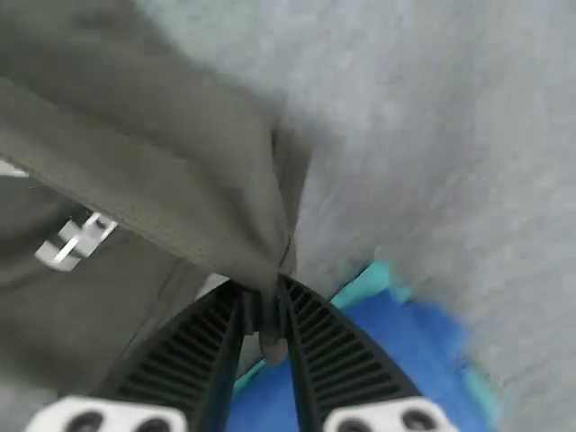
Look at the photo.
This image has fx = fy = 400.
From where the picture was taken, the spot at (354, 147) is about 23.7 cm away.
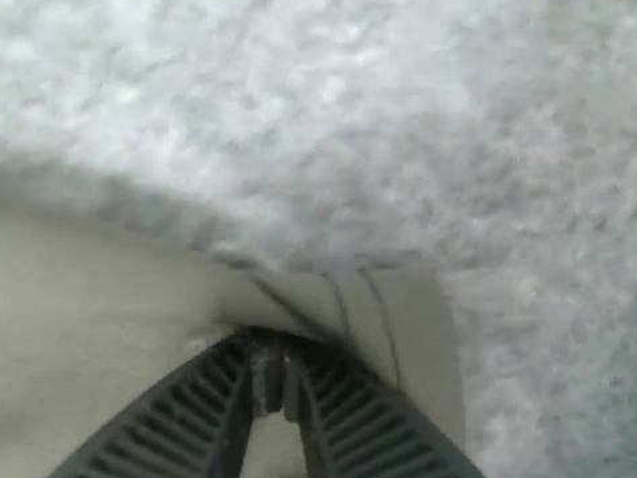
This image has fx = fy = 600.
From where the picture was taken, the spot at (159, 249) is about 11.6 cm away.
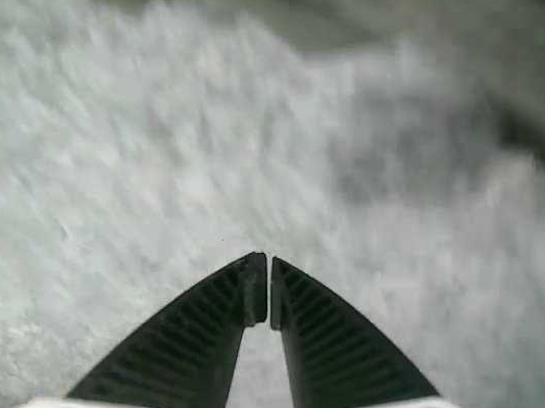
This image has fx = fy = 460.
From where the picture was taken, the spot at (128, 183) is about 15.4 cm away.
